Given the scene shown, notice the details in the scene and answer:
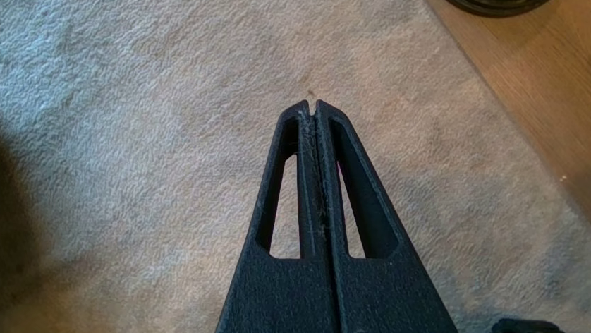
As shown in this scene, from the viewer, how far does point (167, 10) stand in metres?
0.618

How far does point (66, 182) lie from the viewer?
618 mm

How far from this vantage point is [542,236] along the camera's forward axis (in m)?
0.665

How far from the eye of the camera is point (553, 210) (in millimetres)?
664

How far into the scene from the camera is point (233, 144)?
0.632 metres

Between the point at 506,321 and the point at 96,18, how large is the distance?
2.277ft

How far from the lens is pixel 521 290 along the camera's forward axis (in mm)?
667

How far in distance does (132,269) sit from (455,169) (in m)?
0.468

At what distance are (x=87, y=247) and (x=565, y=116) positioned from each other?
694mm

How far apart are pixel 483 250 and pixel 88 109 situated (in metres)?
0.583

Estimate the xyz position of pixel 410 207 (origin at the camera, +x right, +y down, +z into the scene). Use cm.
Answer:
(15.9, 5.6, 65.1)

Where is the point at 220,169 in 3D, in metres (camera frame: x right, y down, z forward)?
(-0.104, 0.004, 0.632)

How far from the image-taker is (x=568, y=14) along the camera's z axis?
2.153 feet

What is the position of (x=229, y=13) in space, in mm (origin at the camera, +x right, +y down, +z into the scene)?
(-92, -213, 624)

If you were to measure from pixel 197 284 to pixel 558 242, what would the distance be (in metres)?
0.508

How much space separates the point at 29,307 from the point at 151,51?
0.391 m

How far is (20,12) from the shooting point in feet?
1.983

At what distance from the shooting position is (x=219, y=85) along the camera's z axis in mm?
627
